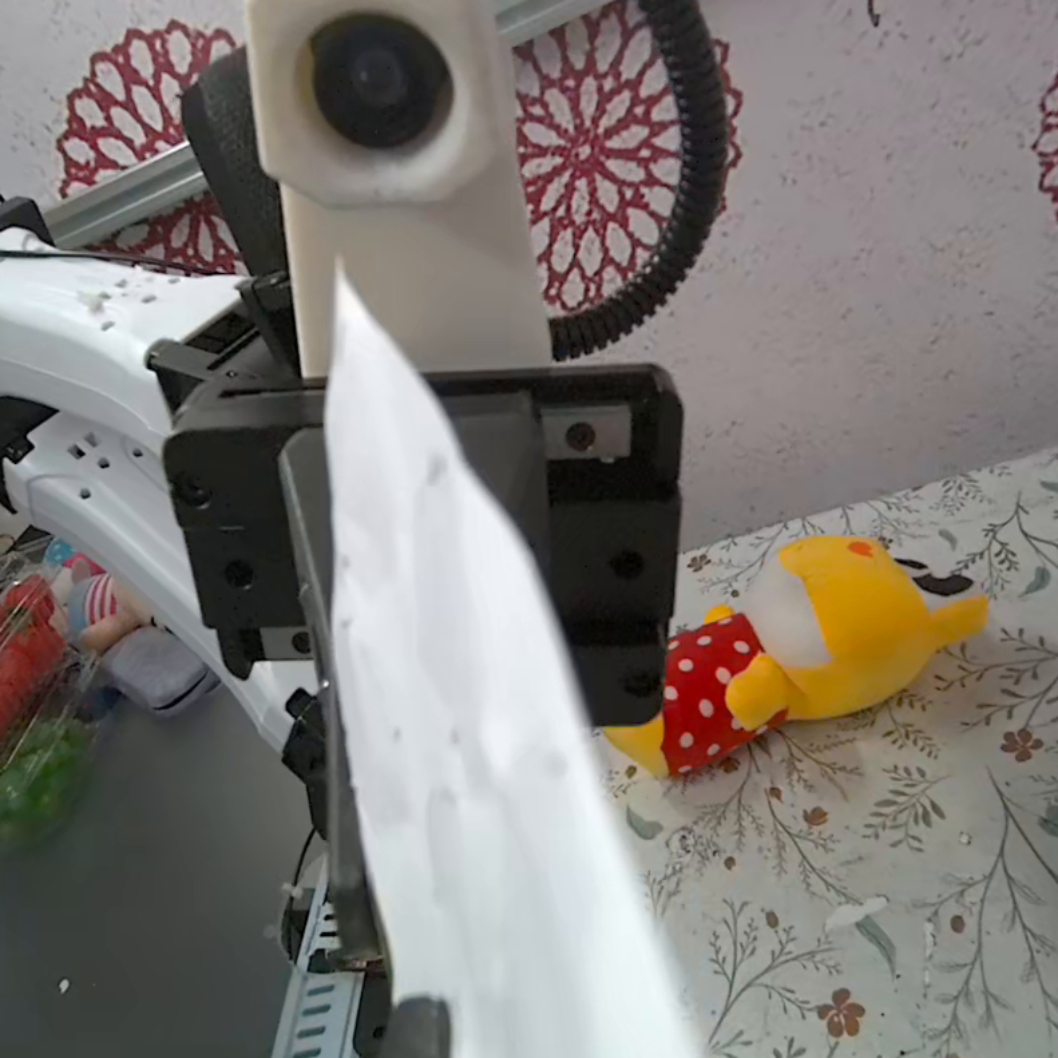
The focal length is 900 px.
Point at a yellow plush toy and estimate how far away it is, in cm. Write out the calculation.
Location: (841, 625)
Edge pixels: (643, 767), (914, 564)
Apparent span = sqrt((914 - 643)^2 + (767 - 564)^2) = 339 px
Real span: about 17.4 cm
Distance = focal length * real span / apparent span = 900 * 17.4 / 339 = 46.2 cm
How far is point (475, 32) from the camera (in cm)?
11.6
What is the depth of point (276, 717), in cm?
44.2
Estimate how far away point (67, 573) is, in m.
0.842
